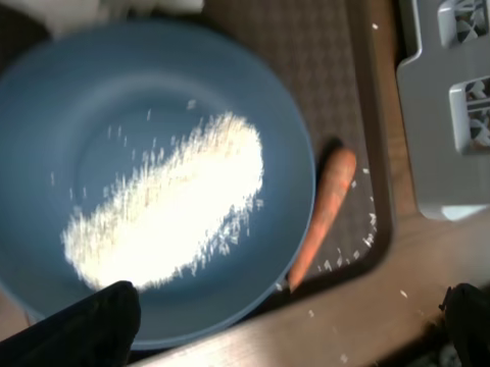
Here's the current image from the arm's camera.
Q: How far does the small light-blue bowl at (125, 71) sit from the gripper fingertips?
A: 20.8 cm
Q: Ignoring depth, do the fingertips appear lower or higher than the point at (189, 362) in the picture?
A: higher
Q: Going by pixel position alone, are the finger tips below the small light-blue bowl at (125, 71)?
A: yes
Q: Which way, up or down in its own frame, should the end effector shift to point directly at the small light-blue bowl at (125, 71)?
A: up
